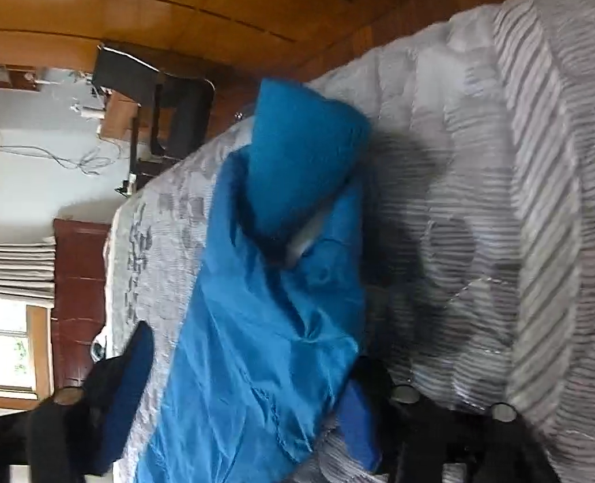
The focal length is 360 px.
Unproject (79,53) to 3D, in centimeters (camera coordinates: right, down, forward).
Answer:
(-106.7, -97.4, 136.3)

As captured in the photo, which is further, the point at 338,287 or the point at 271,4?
the point at 271,4

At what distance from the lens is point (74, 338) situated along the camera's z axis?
2395mm

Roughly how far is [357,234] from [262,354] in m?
0.051

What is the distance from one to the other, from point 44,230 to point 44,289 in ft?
1.577

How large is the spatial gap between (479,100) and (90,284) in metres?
2.930

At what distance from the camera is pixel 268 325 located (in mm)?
112

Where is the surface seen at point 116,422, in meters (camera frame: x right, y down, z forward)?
(-0.044, 0.047, 0.073)

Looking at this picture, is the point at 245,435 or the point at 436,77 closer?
the point at 436,77

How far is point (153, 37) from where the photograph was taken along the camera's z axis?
139.1cm

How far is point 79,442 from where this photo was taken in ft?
0.195

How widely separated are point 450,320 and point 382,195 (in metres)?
0.047

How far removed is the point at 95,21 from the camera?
1.180 m

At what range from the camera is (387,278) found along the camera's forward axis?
0.112 metres

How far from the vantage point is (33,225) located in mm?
2249

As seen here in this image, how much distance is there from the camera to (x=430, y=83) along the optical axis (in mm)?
98

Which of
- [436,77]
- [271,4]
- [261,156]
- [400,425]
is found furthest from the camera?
[271,4]

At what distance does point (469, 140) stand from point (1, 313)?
332.7cm

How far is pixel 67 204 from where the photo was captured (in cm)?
241.8

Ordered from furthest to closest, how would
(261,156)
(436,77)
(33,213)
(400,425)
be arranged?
(33,213) → (261,156) → (436,77) → (400,425)

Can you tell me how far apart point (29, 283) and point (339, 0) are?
278.4 cm

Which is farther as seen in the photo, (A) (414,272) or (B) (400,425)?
(A) (414,272)

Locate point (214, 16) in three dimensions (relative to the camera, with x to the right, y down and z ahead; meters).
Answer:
(-0.323, -0.980, 1.285)
